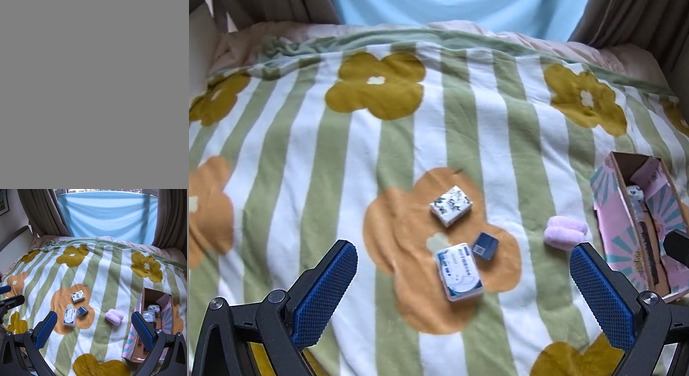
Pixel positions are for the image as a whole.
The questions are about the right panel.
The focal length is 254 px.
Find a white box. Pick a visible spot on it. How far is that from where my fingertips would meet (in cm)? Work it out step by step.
Where the fingertips would meet: at (463, 237), depth ≈ 13.1 cm
White box: at (451, 205), depth ≈ 44.2 cm
Forward = object depth - fingertip depth = 44.2 - 13.1 = 31.1 cm
Right of the fingertips ≈ -2.3 cm
Down from the fingertips ≈ 2.5 cm
Distance = √(forward² + right² + down²) = √(31.1² + (-2.3)² + 2.5²) = 31.3 cm
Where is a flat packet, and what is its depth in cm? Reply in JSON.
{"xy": [459, 276], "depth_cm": 36.4}
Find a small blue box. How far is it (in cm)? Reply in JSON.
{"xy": [485, 245], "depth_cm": 40.0}
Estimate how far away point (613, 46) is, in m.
0.86
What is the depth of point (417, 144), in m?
0.51
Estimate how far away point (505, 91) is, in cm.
63.0
